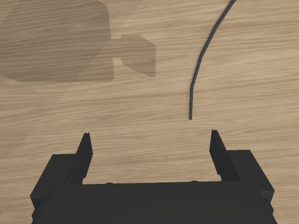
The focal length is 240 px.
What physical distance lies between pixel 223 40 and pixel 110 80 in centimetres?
11.0

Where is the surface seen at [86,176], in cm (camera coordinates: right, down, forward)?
(-7.9, 8.3, 30.1)

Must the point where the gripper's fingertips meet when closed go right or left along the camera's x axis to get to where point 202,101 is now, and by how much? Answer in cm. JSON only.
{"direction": "right", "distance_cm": 5.3}

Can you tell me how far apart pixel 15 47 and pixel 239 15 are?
0.200m

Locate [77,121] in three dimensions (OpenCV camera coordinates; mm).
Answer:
(-78, 10, 257)

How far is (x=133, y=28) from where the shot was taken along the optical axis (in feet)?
0.674

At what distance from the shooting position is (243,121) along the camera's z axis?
0.253 m

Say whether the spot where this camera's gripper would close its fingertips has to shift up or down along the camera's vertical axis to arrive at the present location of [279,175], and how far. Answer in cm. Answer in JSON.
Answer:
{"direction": "down", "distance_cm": 5.8}

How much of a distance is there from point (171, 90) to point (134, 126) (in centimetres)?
5.8

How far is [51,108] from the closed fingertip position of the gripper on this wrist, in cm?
14.0

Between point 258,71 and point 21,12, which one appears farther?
point 258,71

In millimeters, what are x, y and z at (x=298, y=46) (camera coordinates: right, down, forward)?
(133, -59, 211)

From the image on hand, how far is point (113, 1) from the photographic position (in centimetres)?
19.5

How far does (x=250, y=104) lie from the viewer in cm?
24.3

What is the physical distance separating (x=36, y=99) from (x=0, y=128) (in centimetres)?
6.2

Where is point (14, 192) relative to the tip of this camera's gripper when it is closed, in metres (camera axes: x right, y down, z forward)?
(-0.182, 0.087, 0.158)

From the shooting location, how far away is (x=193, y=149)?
0.899 feet

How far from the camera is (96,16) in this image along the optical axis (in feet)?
0.661

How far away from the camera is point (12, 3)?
0.646ft

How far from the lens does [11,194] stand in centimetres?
32.0

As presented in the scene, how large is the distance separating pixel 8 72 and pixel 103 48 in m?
0.098

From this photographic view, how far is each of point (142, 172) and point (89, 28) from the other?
0.179m

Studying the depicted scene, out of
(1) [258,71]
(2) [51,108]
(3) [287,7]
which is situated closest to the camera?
(3) [287,7]

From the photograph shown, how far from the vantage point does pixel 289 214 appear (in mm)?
332

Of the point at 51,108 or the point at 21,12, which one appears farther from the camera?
the point at 51,108

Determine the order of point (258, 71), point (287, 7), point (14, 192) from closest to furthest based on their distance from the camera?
point (287, 7), point (258, 71), point (14, 192)

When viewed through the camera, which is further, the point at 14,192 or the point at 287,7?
the point at 14,192
